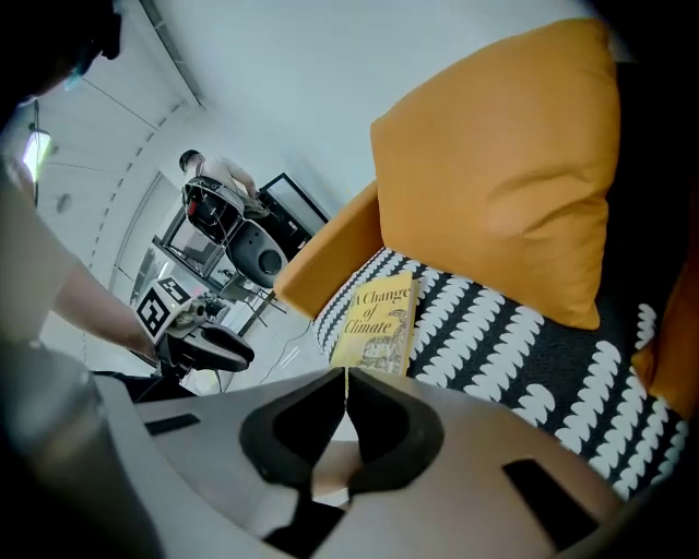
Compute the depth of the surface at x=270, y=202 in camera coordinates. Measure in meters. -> About 1.295 meters from the camera.
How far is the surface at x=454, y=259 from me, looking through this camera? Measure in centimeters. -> Maybe 24.9 centimeters.
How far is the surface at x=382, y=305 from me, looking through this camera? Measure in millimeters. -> Looks like 323 millimeters.
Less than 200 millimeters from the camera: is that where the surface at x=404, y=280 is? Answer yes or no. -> No.
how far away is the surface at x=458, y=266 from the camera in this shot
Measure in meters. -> 0.253 meters, roughly.
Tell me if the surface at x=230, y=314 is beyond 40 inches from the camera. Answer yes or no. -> Yes.
